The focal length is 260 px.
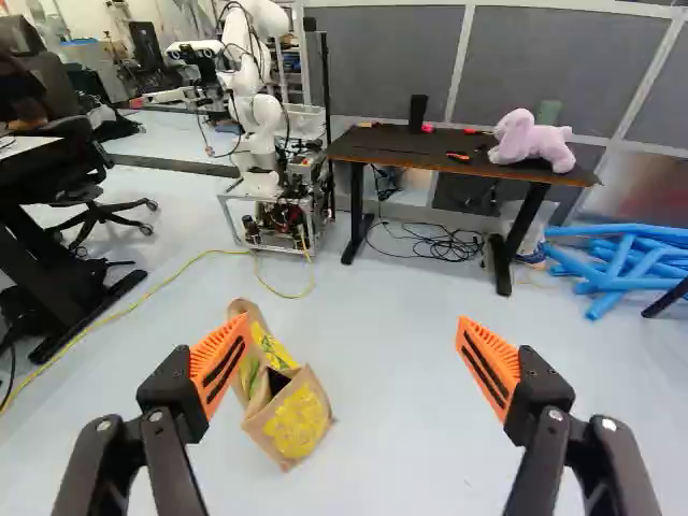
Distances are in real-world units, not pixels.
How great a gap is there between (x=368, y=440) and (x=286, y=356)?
0.404 metres

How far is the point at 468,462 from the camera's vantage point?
81.9 cm

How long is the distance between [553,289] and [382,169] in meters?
1.171

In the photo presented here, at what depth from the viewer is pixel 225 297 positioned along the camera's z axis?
1.328 metres

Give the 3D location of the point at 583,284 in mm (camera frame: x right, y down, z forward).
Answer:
(1208, 83, 1348)

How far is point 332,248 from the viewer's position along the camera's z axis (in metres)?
1.634

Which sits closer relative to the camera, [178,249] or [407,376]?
[407,376]

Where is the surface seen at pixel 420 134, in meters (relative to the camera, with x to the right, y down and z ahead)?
(0.342, -0.696, 1.337)

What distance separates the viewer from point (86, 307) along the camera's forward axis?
3.945 feet

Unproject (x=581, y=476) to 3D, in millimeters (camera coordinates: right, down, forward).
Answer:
(93, 86, 103)

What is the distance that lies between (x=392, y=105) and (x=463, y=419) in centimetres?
160.2

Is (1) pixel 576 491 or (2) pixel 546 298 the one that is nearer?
(1) pixel 576 491

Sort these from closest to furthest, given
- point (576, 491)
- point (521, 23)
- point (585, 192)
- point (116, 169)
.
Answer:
point (576, 491) < point (521, 23) < point (585, 192) < point (116, 169)

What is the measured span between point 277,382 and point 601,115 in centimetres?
190.8

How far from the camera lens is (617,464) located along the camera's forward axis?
85 millimetres

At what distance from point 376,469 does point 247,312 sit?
2.149ft

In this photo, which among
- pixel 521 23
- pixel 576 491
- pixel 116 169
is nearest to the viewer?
pixel 576 491

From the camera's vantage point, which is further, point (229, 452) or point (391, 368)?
point (391, 368)

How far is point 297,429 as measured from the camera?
0.712 m

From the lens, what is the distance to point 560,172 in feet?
3.229

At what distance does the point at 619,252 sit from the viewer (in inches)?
54.07

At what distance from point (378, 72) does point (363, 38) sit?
0.565 ft

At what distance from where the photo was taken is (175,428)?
0.101 meters
